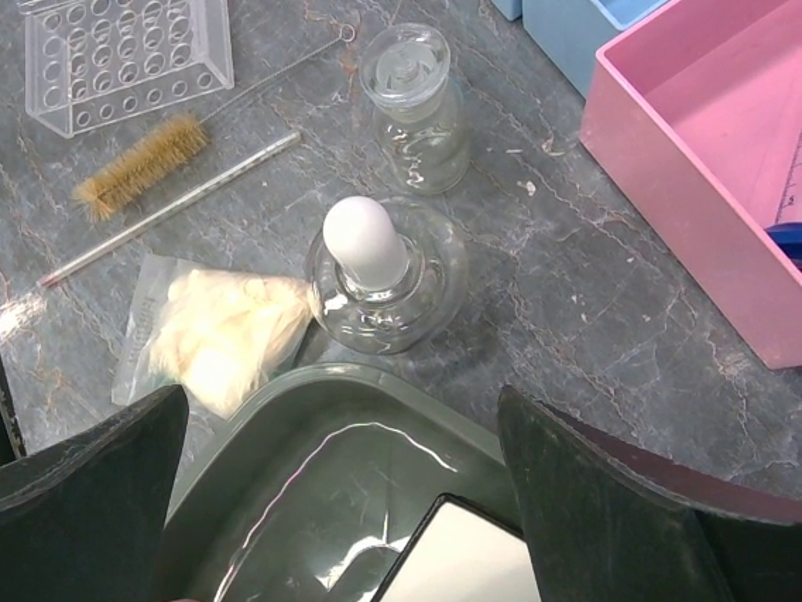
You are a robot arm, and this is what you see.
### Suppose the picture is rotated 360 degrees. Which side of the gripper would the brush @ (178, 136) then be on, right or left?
left

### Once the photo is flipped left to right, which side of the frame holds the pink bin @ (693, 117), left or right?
left

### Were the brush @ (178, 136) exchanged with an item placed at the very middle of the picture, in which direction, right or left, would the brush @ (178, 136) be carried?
right

